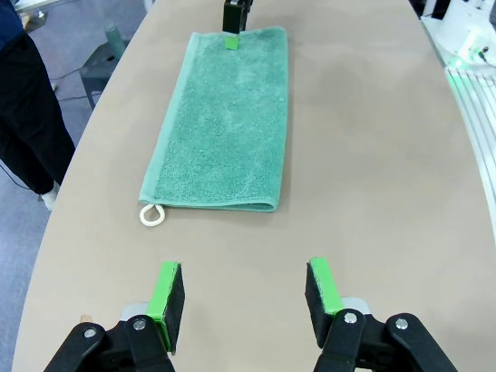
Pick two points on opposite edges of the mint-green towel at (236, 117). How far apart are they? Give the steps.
True span ≈ 17.4 cm
Endpoints: (167, 111), (285, 122)
Apparent span = √((285 − 167)² + (122 − 111)²) = 119 px
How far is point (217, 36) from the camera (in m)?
0.558
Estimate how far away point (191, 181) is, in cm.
40.8
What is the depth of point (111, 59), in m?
1.317
